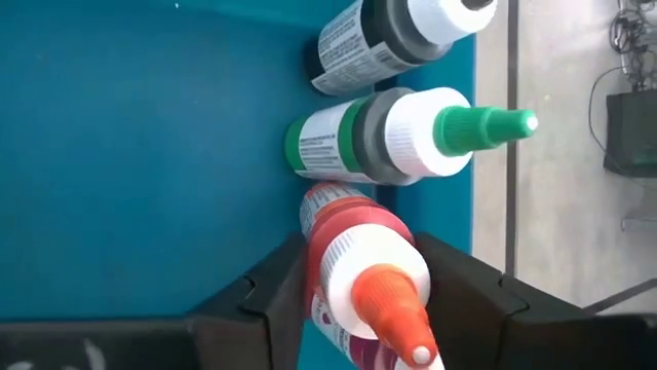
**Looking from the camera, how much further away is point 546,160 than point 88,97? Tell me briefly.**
by 163.9 cm

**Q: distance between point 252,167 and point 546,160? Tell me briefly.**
Around 201.2 cm, point to point.

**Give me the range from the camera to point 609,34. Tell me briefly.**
Around 201.5 cm.

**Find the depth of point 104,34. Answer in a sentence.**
Point 104,34 sits about 13.8 cm away.

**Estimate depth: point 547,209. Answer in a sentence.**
I'd estimate 180.0 cm.

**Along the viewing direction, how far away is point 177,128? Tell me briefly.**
15.4 cm or so.

